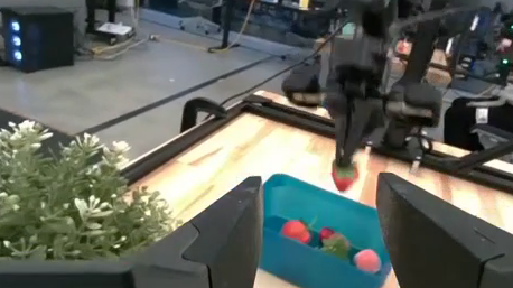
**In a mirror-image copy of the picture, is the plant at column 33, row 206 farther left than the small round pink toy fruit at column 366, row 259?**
No.

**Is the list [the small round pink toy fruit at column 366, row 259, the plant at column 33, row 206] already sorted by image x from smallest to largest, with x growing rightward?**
No.

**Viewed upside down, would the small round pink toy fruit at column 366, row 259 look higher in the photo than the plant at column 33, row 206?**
Yes.

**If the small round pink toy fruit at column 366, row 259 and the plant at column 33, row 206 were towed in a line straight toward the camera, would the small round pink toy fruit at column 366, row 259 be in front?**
No.

